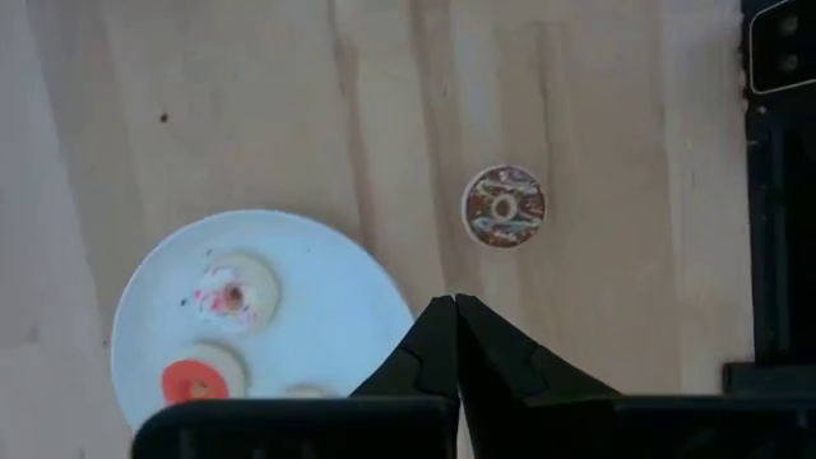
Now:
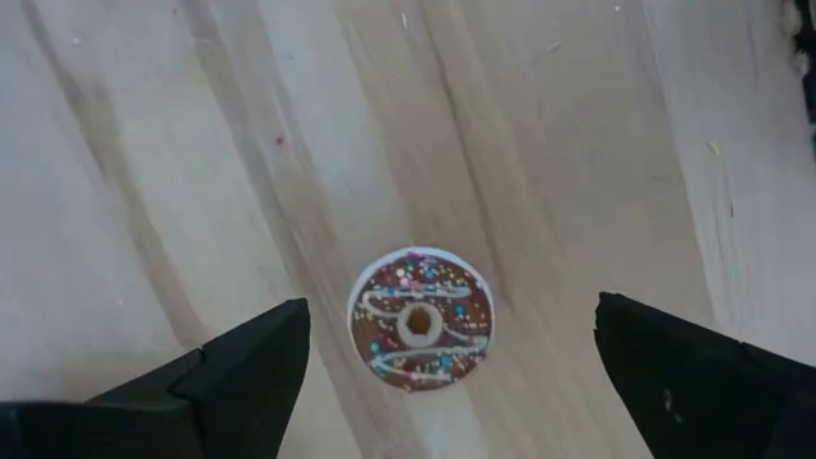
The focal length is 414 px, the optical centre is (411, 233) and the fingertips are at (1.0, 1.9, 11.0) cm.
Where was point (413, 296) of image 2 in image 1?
[506, 188]
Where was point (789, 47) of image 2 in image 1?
[740, 95]
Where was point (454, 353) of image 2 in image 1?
[521, 225]
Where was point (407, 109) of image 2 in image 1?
[519, 88]
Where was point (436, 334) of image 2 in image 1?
[512, 214]
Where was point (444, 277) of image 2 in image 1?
[524, 180]
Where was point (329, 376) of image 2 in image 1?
[435, 223]
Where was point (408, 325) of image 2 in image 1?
[496, 207]
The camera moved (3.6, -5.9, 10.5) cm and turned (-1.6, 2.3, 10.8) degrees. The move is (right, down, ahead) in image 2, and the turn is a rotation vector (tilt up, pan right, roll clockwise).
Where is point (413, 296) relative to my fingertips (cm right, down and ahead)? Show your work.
Same point in image 1: (506, 188)
Lens distortion: small
Without the rotation = (506, 188) rotated by (1.6, -2.3, -10.8) degrees = (478, 161)
Shift in y = 161 - 296 = -135 px
Pixels from centre = 161 - 233 = -72 px
Depth = (focal length × move down - pixels from centre × move ahead) / shift = (414 × (-5.9) - (-72) × 10.5) / (-135) = (-2442.6 - (-756)) / (-135) = -1686.6 / (-135) = 12.5 cm
Right of the camera = (x - centre x) × depth / focal length = (413 - 411) × 12.5 / 414 = 0.1 cm
Down from the camera = (y - centre y) × depth / focal length = (296 - 233) × 12.5 / 414 = 1.9 cm
Offset = (right, down, depth) - fingertips = (0.1, 1.9, 12.5) - (1.0, 1.9, 11.0) = (-0.9, 0.0, 1.5) cm
Between the fingers? maybe
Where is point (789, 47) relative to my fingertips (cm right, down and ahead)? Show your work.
Same point in image 1: (740, 95)
Lens distortion: small
Without the rotation = (740, 95) rotated by (1.6, -2.3, -10.8) degrees = (686, 29)
Shift in x = 686 - 789 = -103 px
Pixels from centre = 686 - 411 = 275 px
Depth = (focal length × move right - pixels from centre × move ahead) / shift = (414 × 3.6 - 275 × 10.5) / (-103) = (1490.4 - 2887.5) / (-103) = -1397.1 / (-103) = 13.6 cm
Right of the camera ≈ 12.6 cm
Down from the camera ≈ -6.2 cm
Offset = (right, down, depth) - fingertips = (12.6, -6.2, 13.6) - (1.0, 1.9, 11.0) = (11.6, -8.1, 2.6) cm
Between the fingers? no
